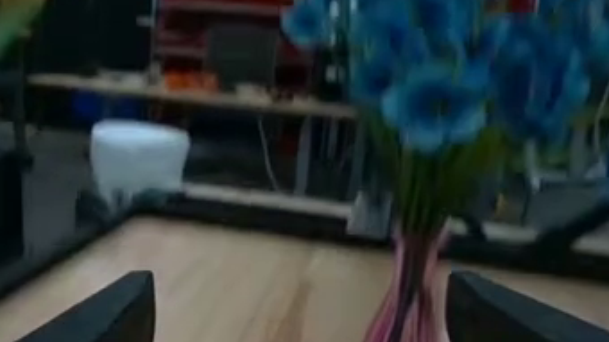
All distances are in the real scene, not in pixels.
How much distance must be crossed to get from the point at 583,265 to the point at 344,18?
544mm

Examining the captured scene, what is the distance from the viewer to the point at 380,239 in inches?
28.96

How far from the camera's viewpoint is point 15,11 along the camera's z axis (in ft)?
1.033

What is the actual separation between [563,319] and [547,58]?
0.192m

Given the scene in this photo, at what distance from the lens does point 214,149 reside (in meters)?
3.593

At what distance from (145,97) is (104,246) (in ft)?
8.046

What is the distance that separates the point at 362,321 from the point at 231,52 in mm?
3099

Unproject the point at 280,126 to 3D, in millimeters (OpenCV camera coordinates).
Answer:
(-146, -254, 3354)

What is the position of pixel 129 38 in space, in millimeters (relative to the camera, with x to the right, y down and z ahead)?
(-1313, -991, 4297)

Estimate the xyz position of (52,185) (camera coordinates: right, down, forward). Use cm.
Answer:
(-164.6, 9.2, 365.9)

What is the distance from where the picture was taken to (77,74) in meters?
3.205

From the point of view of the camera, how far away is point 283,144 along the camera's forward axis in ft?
11.123

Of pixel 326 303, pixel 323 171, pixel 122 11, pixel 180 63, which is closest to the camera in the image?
pixel 326 303

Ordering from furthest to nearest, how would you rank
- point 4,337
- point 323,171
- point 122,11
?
1. point 122,11
2. point 323,171
3. point 4,337

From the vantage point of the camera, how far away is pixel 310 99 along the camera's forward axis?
302.1 centimetres

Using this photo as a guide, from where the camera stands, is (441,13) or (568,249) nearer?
(441,13)

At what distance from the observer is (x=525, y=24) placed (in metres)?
0.252

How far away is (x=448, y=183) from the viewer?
284 millimetres

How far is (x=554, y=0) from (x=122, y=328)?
0.231 m

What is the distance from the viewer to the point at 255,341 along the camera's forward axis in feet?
1.593

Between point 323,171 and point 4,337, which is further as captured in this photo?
point 323,171

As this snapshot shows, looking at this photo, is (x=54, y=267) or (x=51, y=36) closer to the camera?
(x=54, y=267)

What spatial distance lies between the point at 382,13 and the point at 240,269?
1.393ft
